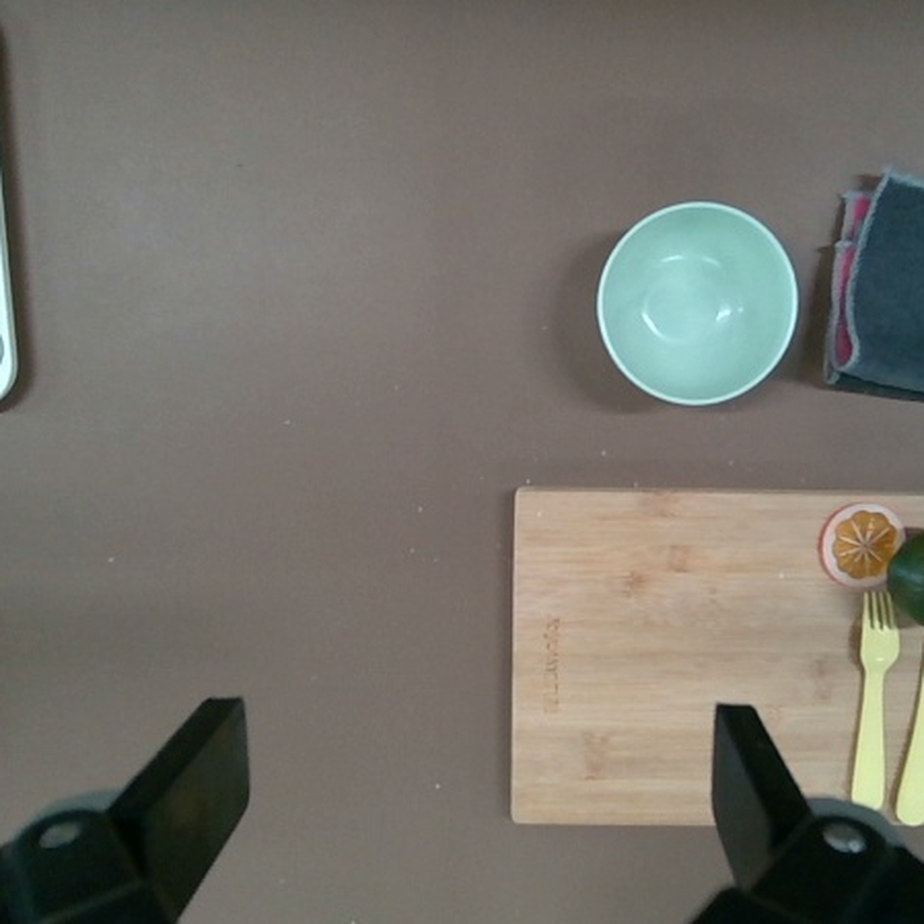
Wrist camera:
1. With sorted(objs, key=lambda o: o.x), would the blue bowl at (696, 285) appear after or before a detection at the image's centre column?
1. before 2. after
2. after
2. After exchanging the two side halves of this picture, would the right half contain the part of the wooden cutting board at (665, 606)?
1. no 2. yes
1. no
